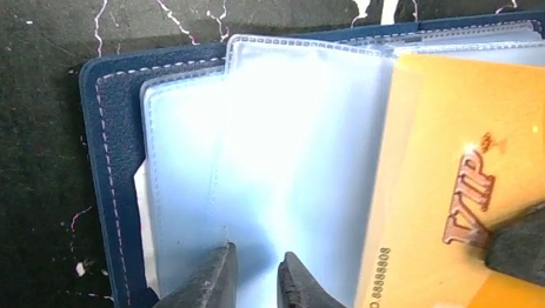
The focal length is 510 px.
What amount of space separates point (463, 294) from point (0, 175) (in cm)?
12.8

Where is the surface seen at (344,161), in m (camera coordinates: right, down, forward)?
(0.021, 0.002, 0.153)

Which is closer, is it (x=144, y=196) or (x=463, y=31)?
(x=144, y=196)

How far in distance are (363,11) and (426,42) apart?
2.3 cm

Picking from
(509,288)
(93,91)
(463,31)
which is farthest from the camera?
(463,31)

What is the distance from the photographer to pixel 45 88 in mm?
120

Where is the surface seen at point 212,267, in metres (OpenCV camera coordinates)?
(-0.015, 0.029, 0.126)

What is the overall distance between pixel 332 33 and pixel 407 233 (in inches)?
2.41

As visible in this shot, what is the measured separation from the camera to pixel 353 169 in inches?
6.05

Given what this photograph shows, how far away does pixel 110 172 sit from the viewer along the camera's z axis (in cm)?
12.8

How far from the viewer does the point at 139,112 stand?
12.9 cm

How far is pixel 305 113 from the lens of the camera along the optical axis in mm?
148

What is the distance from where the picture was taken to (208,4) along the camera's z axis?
0.132 m

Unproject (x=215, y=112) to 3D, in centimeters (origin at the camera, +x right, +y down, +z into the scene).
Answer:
(-1.5, -1.1, 13.8)

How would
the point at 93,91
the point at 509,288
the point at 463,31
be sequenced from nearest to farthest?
the point at 93,91
the point at 509,288
the point at 463,31

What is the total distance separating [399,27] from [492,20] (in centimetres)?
3.8

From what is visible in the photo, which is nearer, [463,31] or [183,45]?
[183,45]

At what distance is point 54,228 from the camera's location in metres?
0.128

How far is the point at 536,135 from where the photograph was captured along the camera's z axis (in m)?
0.133

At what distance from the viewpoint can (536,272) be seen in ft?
0.437

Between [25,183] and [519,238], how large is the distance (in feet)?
0.415

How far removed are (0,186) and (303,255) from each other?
8.9 centimetres

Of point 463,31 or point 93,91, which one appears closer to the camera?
point 93,91
